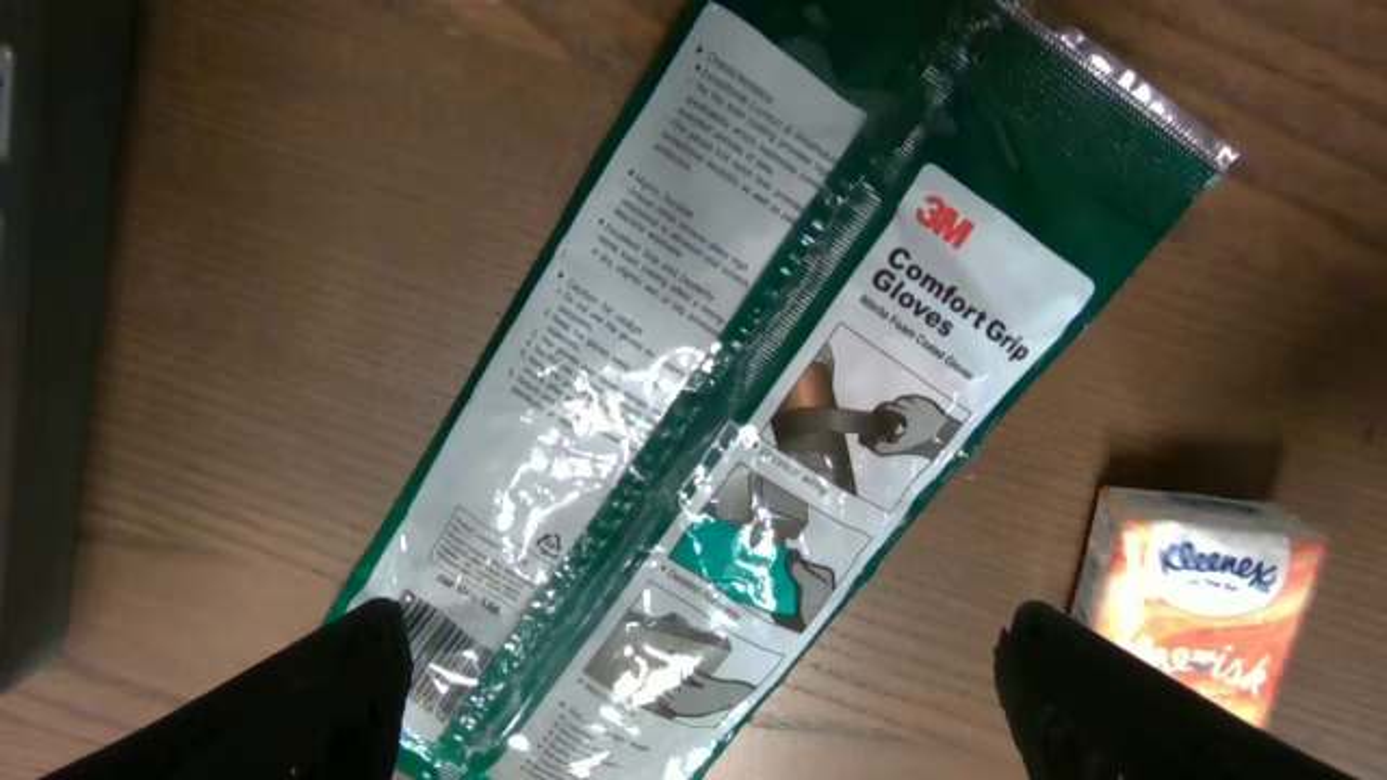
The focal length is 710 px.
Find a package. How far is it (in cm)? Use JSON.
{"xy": [893, 176], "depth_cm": 17.9}
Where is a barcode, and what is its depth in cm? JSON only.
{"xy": [449, 657], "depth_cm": 22.4}
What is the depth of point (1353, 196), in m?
0.19
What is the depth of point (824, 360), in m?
0.19
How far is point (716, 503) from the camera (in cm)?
20.2
